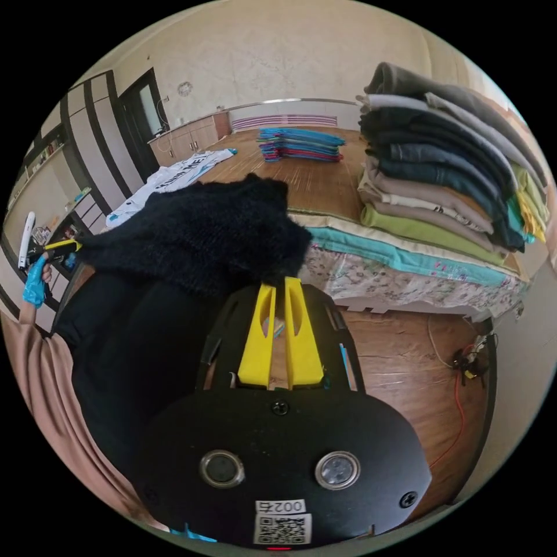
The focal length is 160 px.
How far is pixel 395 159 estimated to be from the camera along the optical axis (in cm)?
17.2

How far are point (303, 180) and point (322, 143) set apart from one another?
0.710 feet

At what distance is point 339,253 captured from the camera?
14.20 inches

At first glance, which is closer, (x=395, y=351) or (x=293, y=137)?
(x=293, y=137)

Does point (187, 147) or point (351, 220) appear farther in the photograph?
point (187, 147)

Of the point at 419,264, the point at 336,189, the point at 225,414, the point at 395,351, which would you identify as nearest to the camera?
the point at 225,414

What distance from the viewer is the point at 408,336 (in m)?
0.66

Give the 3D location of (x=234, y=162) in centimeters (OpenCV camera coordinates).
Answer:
(-21.2, -55.0, 62.1)

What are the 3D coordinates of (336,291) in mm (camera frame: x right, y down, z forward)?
(173, 31, 486)

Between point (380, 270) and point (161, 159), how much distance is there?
282.3 centimetres

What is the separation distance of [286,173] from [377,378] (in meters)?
0.91

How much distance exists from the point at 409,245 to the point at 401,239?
0.092 feet

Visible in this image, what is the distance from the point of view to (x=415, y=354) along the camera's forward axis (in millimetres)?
602

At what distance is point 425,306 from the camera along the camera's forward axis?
0.58 meters

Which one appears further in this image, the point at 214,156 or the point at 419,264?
the point at 214,156

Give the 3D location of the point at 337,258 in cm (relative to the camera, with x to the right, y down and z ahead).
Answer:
(13.9, -5.6, 37.4)

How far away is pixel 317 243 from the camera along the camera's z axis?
0.35 meters

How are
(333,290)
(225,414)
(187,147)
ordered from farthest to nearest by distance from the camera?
(187,147), (333,290), (225,414)

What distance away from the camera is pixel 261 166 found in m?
0.54

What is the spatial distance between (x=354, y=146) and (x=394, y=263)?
95.3 cm

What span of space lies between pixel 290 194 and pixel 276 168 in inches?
9.09

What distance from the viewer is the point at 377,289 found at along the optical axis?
453mm

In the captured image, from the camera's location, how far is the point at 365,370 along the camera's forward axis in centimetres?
61.2
